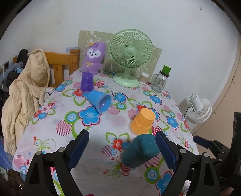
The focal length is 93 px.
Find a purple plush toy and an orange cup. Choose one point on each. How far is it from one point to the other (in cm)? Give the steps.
Purple plush toy: at (93, 57), depth ≈ 49.7 cm
Orange cup: at (143, 121), depth ≈ 26.6 cm
Offset in the image plane ≈ 41.0 cm
Depth offset = 49.7 − 26.6 = 23.1 cm
Distance = √(offset in the image plane² + depth offset²) = √(41.0² + 23.1²) = 47.1 cm
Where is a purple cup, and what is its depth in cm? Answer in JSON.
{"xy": [87, 82], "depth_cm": 37.4}
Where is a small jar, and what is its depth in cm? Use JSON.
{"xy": [143, 77], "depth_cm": 60.3}
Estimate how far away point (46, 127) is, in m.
0.221
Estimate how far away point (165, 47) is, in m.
0.519
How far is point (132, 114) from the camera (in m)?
0.371
